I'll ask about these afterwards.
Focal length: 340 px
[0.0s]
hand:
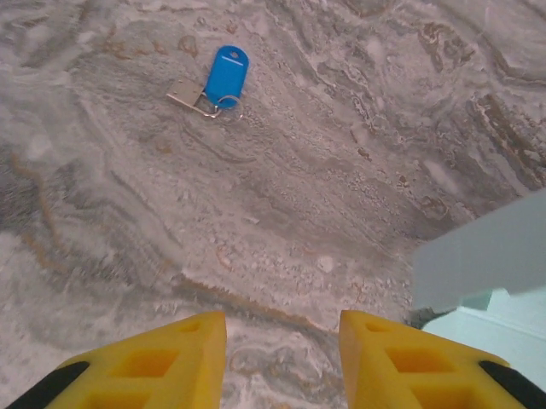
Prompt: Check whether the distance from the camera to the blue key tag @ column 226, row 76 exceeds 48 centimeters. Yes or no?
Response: No

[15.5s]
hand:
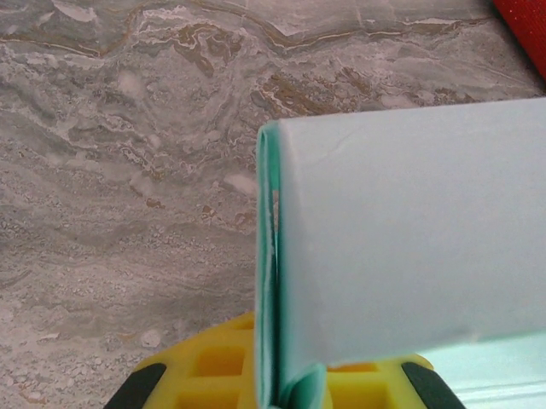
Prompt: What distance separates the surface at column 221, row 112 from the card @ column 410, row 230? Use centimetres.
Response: 20.3 centimeters

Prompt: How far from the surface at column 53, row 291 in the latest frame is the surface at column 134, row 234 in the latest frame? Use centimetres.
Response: 5.3 centimeters

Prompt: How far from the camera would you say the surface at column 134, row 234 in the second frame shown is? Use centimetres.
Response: 20.9 centimeters

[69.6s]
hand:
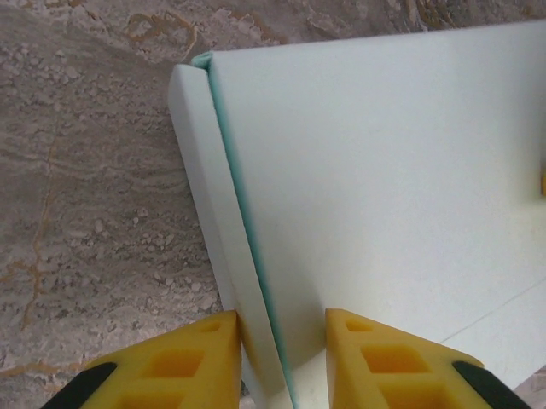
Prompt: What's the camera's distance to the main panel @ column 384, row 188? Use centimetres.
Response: 10.4 centimeters

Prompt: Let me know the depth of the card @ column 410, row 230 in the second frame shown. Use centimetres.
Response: 7.2 centimeters

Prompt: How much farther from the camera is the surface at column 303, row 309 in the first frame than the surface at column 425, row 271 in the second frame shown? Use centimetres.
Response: 13.2 centimeters

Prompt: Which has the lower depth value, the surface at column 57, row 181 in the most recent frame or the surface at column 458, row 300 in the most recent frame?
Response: The surface at column 57, row 181 in the most recent frame

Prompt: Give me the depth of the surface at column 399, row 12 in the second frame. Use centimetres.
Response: 32.3 centimeters

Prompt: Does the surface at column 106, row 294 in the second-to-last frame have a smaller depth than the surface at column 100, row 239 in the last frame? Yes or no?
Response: No

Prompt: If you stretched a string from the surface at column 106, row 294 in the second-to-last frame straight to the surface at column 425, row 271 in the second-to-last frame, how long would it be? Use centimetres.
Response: 18.7 centimeters

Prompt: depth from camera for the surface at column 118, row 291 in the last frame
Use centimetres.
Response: 11.0 centimeters

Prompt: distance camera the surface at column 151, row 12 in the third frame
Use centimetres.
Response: 10.9 centimeters

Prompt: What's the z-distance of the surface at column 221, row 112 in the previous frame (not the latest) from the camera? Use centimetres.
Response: 24.8 centimeters

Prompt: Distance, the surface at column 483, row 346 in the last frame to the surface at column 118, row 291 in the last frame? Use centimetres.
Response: 13.7 centimeters

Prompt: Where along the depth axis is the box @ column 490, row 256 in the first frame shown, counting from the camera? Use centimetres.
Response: 16.0 centimeters

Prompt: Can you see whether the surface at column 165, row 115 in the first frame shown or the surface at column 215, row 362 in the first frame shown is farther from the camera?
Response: The surface at column 165, row 115 in the first frame shown

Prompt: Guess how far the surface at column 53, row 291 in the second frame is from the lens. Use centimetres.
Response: 19.0 centimeters

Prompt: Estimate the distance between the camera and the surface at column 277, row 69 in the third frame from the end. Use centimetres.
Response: 23.3 centimeters

